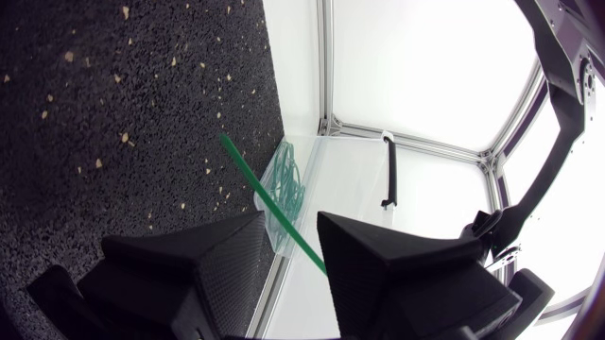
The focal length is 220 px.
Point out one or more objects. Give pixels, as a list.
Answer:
- tie (269, 203)

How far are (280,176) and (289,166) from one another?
0.021 m

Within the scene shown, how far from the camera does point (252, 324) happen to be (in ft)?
1.362

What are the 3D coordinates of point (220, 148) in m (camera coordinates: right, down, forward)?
(-0.068, -0.010, 0.193)

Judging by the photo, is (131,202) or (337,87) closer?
(131,202)

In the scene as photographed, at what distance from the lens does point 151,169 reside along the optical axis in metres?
0.116

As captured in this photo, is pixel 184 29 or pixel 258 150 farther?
pixel 258 150

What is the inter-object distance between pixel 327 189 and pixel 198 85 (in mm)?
200

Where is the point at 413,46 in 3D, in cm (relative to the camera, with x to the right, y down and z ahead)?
(35.0, -32.9, 49.3)

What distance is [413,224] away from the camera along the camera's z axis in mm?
585

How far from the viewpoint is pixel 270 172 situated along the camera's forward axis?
308 millimetres

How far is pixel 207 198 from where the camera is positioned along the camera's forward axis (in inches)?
7.27

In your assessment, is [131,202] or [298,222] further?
[298,222]

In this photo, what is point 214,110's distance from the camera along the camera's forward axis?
0.171 meters

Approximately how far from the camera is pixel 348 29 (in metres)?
0.527

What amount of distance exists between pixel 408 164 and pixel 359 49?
45.1 cm

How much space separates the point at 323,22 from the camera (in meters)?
0.505

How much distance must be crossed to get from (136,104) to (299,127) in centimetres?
44.1
